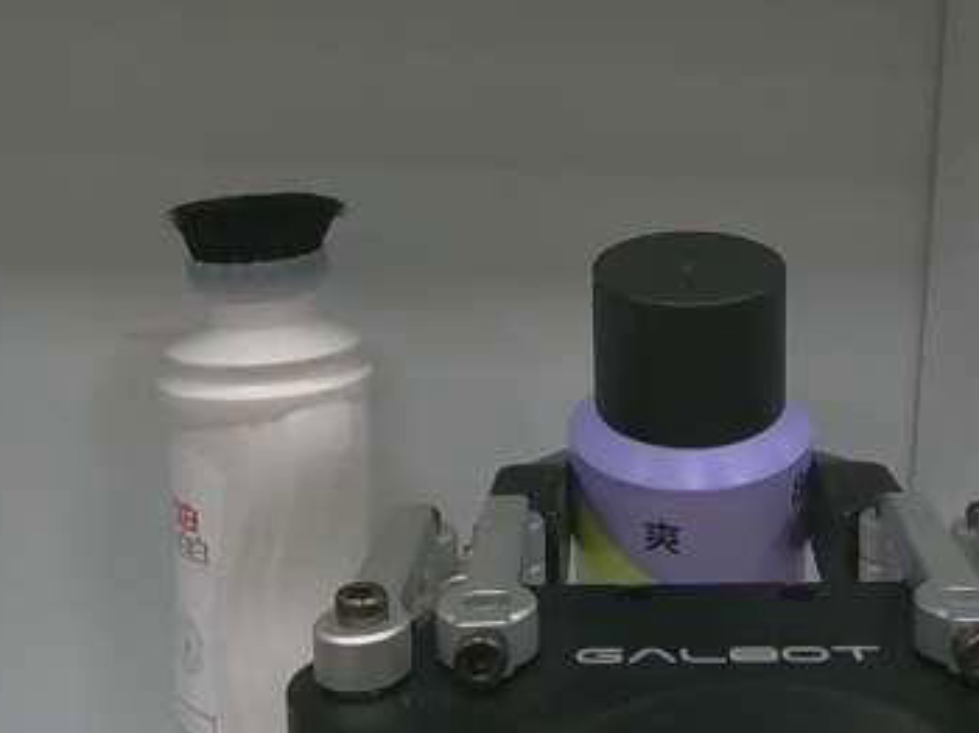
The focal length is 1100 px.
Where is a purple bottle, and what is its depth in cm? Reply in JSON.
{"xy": [689, 446], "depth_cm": 19.0}
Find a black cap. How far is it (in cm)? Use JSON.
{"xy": [253, 228], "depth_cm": 20.2}
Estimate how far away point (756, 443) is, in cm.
19.4
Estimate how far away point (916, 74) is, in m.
0.30
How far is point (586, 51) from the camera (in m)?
0.28
